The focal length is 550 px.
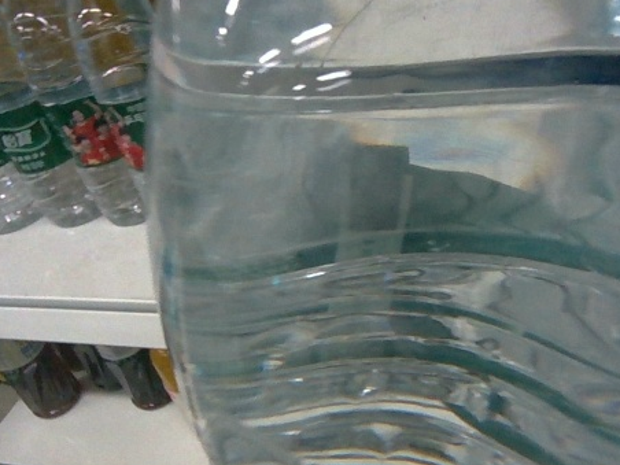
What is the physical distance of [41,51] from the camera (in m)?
0.41

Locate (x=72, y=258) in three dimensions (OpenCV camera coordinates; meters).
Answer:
(-0.201, 0.023, 0.477)

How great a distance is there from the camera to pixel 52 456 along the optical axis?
27.28 inches

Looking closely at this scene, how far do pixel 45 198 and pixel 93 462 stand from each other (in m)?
0.35

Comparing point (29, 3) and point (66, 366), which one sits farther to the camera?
point (66, 366)

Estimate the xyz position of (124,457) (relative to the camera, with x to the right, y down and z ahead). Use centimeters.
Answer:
(-22.3, 27.2, 66.3)

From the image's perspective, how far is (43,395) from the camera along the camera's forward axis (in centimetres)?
71.7

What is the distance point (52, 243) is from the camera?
507mm

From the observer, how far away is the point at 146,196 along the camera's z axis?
1.480 feet

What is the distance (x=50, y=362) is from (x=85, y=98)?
0.43m

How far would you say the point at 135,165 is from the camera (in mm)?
431

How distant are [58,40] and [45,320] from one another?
20.9 cm

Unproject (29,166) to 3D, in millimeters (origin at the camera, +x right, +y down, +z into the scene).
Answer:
(-233, -54, 475)

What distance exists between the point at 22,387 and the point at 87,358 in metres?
0.08

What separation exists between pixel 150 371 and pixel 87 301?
0.28 meters

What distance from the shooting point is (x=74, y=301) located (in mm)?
431

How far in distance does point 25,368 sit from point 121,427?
0.14 metres

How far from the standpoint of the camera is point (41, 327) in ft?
1.45

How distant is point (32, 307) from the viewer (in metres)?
0.44
